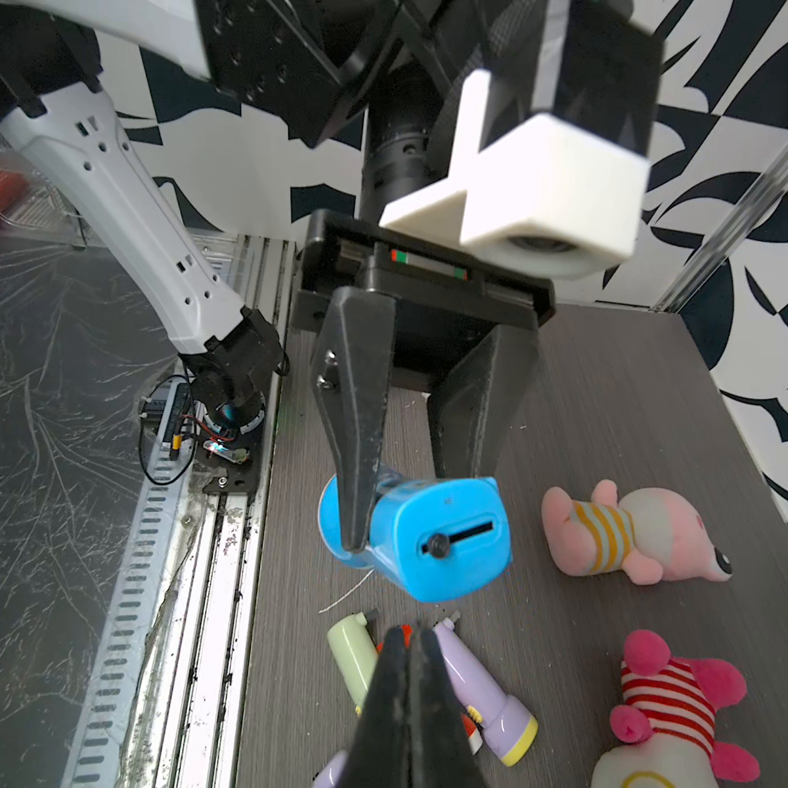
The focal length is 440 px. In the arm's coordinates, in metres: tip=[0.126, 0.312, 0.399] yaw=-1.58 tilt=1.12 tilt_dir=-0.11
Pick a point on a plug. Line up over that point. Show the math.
Plug: at (435, 543)
Going straight down, the gripper lands at: (340, 730)
Error right in the image ~ 0.006 m
Error up in the image ~ 0.026 m
Image right, in the arm's axes = (cos(yaw), sin(yaw)) = (cos(-1.58), sin(-1.58)) = (-0.009, -1.000)
Image up, in the arm's axes = (-sin(yaw), cos(yaw)) = (1.000, -0.009)
Move = error right * image right + error up * image up = 0.006 * (-0.009, -1.000) + 0.026 * (1.000, -0.009) = (0.026, -0.006) m
Target = tip + move = (0.126, 0.312) + (0.026, -0.006) = (0.152, 0.306) m
Length of the move = sqrt(0.026**2 + (-0.006)**2) = 0.027 m
Lined up to begin with (within 0.02 m)? 0.027 >= 0.02, so no
